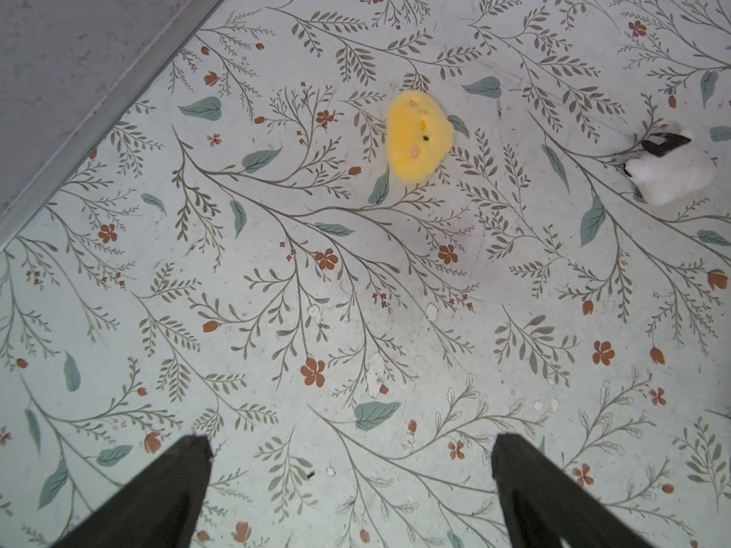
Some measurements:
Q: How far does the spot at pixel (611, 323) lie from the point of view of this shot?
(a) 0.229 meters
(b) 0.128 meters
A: a
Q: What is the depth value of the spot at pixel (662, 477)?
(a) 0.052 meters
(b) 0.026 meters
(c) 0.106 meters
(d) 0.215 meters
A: d
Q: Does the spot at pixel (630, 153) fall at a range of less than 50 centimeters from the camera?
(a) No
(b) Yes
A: b
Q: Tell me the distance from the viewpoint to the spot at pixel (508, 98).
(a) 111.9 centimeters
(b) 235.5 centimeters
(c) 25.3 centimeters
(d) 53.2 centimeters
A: c
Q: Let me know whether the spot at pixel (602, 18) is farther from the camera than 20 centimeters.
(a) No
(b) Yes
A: b
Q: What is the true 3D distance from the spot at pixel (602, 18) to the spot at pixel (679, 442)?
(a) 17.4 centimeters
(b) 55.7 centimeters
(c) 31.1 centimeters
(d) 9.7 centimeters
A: c
